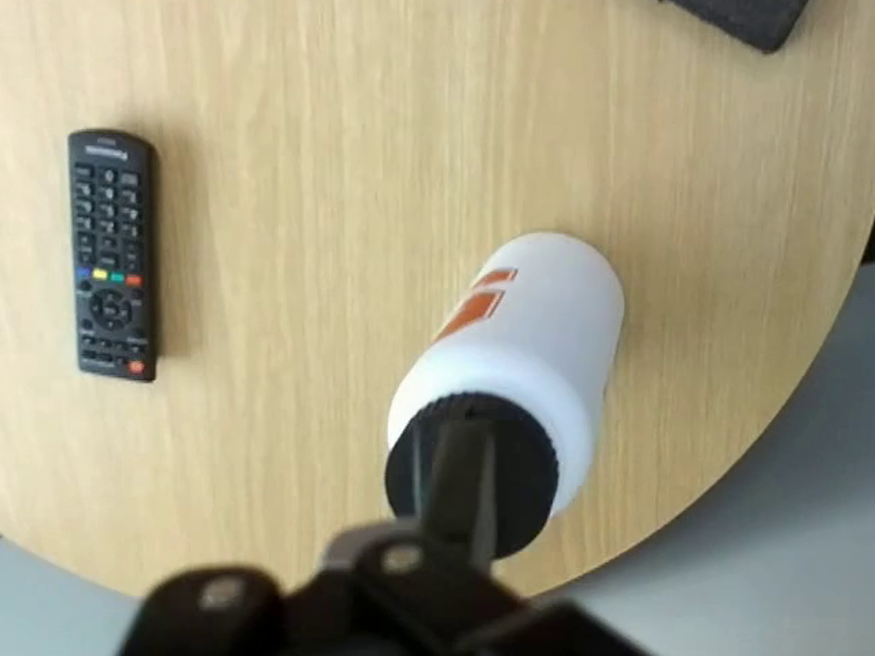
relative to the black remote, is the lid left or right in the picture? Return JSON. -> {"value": "right"}
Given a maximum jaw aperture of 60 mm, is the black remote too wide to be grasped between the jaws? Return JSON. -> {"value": false}
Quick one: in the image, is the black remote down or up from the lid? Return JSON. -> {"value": "up"}
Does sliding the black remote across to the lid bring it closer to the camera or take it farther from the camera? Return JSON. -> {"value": "closer"}
